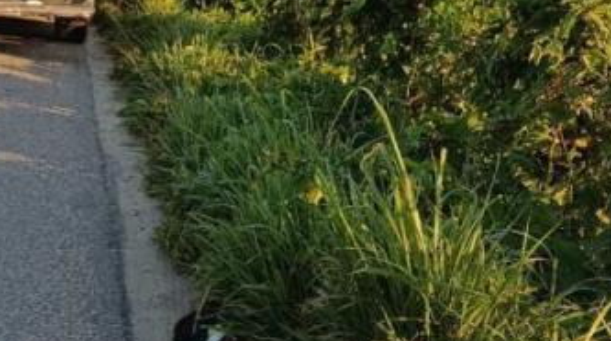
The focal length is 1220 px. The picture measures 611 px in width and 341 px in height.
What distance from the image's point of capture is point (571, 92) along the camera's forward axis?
4348 millimetres

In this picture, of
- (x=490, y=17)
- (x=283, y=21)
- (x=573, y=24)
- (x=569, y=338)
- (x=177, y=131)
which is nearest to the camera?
(x=569, y=338)

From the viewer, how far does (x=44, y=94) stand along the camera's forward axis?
8503 mm

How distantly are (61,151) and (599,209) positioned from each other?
3.60 m

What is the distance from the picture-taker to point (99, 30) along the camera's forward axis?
1149cm

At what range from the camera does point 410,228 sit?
3.88m

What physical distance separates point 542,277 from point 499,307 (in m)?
0.44

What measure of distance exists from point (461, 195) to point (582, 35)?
743 mm

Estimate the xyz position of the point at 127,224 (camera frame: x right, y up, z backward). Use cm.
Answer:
(-83, -25, -569)

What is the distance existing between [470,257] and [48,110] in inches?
190

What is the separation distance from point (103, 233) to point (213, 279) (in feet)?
3.79

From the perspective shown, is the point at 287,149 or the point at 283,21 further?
the point at 283,21

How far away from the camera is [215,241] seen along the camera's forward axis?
4.70m

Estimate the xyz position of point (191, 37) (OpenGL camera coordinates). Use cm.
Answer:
(-82, 96, -880)

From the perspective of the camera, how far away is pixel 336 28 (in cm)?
737

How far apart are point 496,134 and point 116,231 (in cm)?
186

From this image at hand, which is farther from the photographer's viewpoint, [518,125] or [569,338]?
[518,125]

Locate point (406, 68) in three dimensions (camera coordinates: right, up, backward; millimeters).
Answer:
(495, 504, -6078)

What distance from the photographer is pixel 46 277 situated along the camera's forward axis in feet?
16.2

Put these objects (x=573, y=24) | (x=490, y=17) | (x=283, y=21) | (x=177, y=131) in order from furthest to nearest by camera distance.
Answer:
1. (x=283, y=21)
2. (x=177, y=131)
3. (x=490, y=17)
4. (x=573, y=24)

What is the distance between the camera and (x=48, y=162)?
6709mm

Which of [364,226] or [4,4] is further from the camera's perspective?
[4,4]

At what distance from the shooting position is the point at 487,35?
4.90 m
